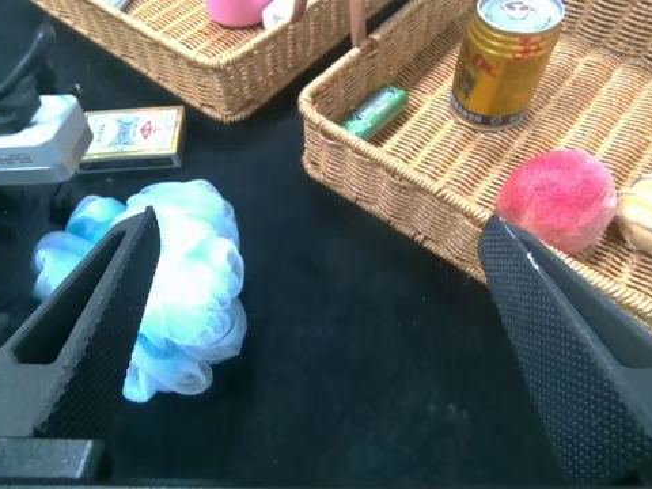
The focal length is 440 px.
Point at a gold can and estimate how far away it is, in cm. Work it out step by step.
Location: (511, 38)
Edge pixels: (462, 45), (542, 72)
Apparent span = √((542 - 462)² + (72 - 45)²) = 84 px
Actual span ≈ 6.3 cm
Depth = focal length × actual span / apparent span = 440 × 6.3 / 84 = 33.0 cm
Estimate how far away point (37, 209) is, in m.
0.26
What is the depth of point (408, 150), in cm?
38.4
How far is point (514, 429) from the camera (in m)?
0.27
